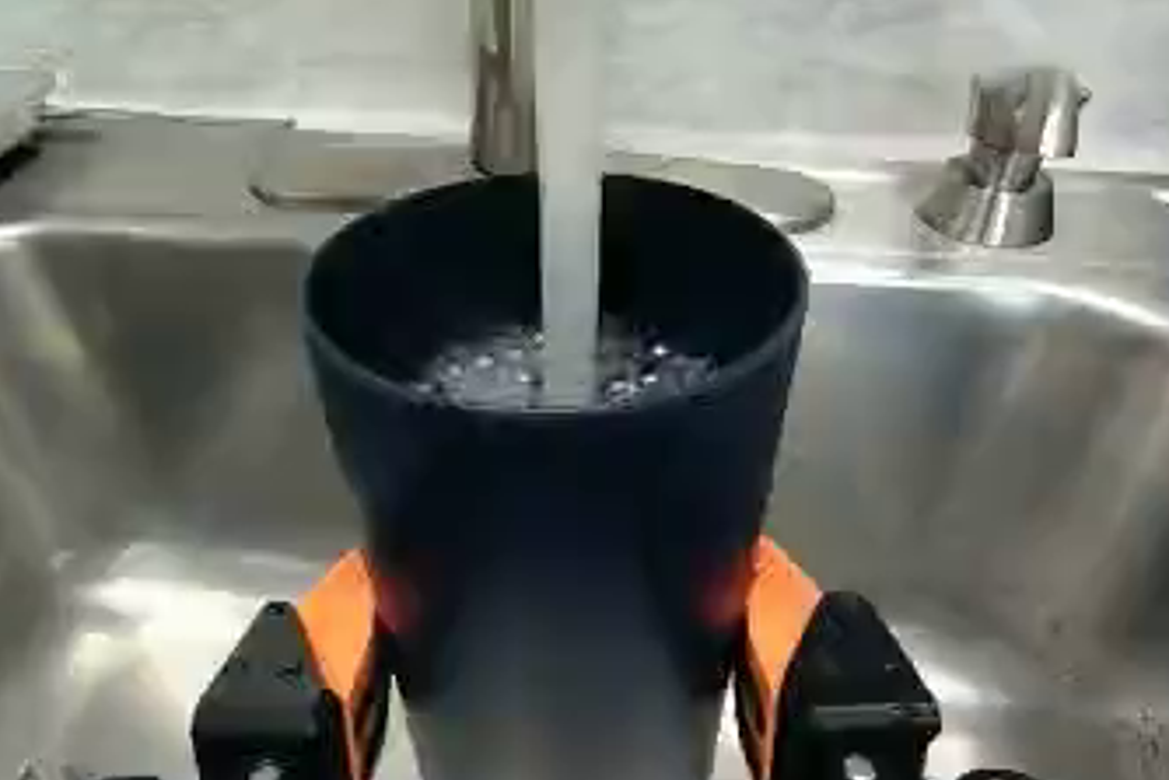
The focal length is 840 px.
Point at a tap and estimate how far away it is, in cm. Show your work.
Position in the image: (992, 190)
Opposite edges: (978, 242), (1029, 68)
Size in the image = sqrt((1029 - 978)^2 + (242 - 68)^2) = 181 px
Actual size: about 6.6 cm
Depth = focal length * actual size / size in the image = 840 * 6.6 / 181 = 30.6 cm
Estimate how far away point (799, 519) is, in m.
0.396
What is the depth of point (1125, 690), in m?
0.340
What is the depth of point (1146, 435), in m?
0.314
